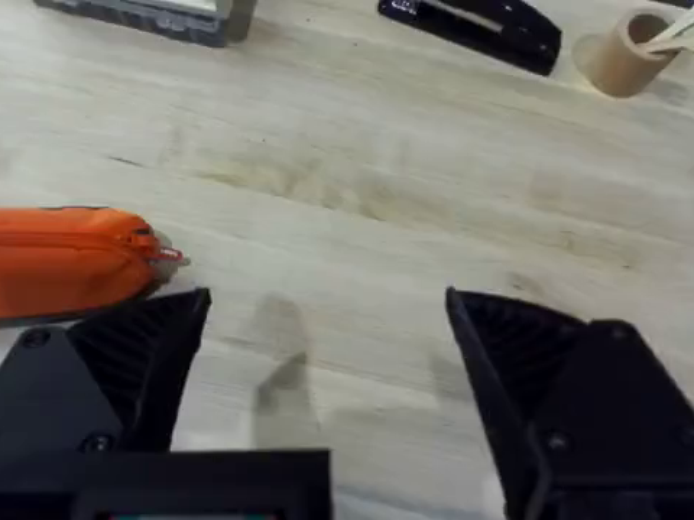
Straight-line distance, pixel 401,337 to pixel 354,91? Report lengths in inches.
~9.3 in.

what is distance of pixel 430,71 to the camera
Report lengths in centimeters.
~51.5 cm.

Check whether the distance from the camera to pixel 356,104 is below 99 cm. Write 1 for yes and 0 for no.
1

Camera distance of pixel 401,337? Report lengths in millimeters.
~438 mm.

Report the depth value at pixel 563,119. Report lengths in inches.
~20.1 in.

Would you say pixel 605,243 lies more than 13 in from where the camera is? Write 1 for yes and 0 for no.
1

